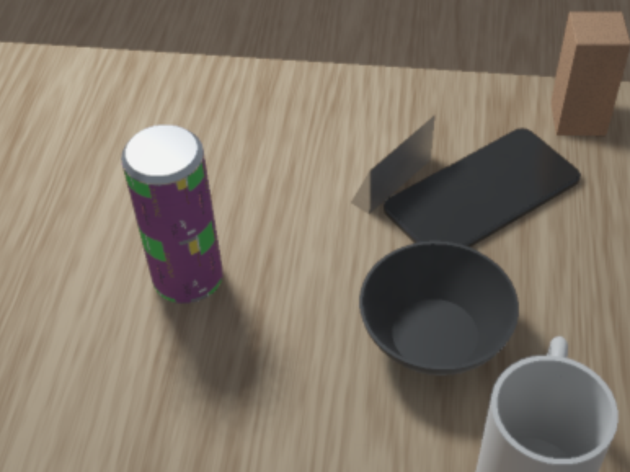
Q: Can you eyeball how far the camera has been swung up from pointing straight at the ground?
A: 41°
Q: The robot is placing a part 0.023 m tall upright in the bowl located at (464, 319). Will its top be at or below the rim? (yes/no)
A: yes
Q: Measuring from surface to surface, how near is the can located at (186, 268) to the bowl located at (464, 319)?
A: 0.108 m
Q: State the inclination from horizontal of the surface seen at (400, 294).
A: 52°
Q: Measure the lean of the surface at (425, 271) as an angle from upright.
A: 33°
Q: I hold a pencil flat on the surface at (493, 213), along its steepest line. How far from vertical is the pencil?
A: 90°
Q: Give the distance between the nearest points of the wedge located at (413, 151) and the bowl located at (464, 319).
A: 0.071 m
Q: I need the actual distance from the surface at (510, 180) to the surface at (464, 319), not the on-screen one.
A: 0.141 m
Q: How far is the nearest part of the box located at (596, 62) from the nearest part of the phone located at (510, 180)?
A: 0.017 m
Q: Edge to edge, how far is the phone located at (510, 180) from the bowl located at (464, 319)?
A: 0.025 m
